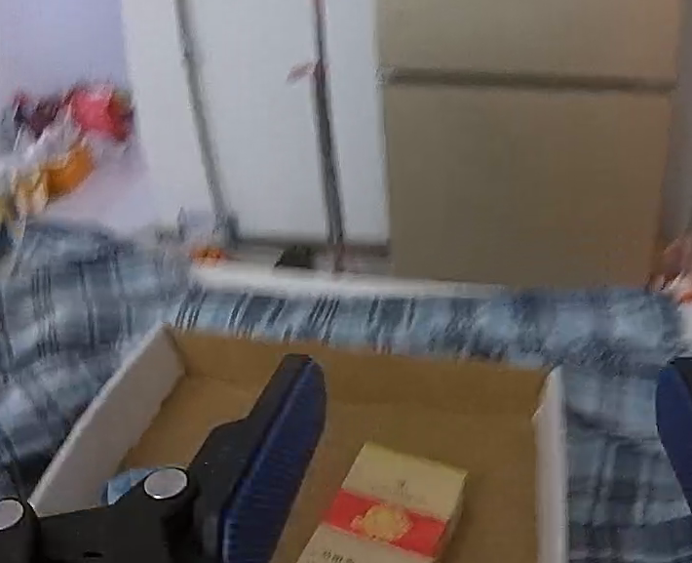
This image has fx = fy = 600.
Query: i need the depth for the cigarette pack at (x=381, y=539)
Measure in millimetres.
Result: 252 millimetres
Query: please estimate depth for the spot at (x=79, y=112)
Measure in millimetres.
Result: 2681 millimetres
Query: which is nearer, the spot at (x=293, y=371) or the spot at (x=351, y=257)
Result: the spot at (x=293, y=371)
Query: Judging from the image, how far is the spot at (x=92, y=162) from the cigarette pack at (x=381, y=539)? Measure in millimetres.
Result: 2773 millimetres
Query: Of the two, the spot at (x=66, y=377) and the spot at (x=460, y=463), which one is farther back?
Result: the spot at (x=66, y=377)
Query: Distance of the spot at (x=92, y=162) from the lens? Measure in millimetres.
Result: 2647 millimetres
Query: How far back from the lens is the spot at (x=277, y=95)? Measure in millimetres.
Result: 1630 millimetres
